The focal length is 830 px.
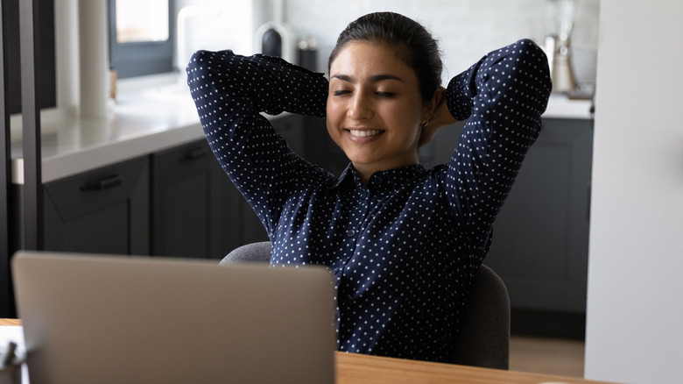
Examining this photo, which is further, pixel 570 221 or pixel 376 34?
pixel 570 221

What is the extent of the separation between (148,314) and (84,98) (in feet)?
7.28

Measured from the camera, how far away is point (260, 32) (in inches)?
149

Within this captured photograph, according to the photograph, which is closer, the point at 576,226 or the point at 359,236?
the point at 359,236

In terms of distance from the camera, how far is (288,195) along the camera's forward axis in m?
1.42

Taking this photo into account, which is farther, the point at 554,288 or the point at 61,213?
the point at 554,288

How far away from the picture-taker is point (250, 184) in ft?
4.66

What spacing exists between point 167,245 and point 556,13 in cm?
204

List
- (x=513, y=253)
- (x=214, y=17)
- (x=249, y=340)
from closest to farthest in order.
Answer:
(x=249, y=340)
(x=513, y=253)
(x=214, y=17)

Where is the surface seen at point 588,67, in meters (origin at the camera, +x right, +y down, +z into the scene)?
(1.09, -0.55, 3.64)

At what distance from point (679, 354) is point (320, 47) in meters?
2.41

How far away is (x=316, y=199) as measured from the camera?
4.52 feet

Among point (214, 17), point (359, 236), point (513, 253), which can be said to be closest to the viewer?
point (359, 236)

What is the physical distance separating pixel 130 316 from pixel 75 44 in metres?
2.17

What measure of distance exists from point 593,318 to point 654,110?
536mm

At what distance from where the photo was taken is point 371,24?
139 centimetres

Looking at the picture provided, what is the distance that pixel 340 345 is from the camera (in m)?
1.27

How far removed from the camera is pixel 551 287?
3201 millimetres

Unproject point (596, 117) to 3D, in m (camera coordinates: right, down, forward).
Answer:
(0.61, -0.18, 1.96)

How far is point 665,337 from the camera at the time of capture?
2016 mm

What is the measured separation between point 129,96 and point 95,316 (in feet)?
9.34

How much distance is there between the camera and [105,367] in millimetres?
677

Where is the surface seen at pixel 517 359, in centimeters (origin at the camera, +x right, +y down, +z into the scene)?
(63, 60, 298)
